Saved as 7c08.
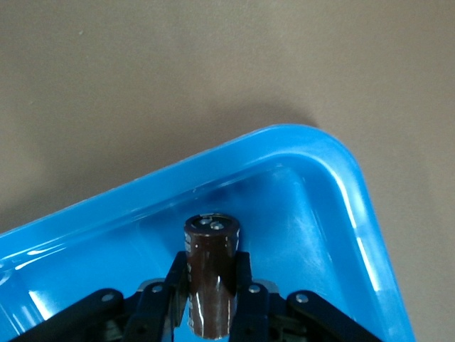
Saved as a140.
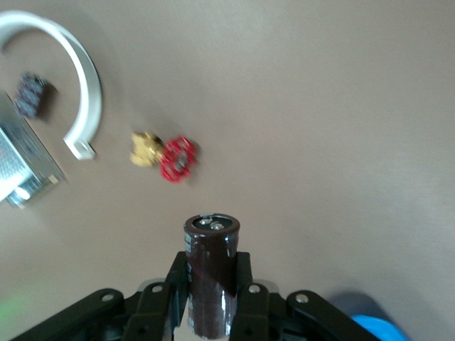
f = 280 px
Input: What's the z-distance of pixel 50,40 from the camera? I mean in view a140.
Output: I'd estimate 12.9 in.
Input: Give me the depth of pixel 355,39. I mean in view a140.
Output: Maybe 10.3 in.
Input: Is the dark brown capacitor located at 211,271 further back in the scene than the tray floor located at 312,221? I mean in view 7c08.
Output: no
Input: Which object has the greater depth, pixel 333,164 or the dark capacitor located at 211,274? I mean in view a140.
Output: Pixel 333,164 is farther.
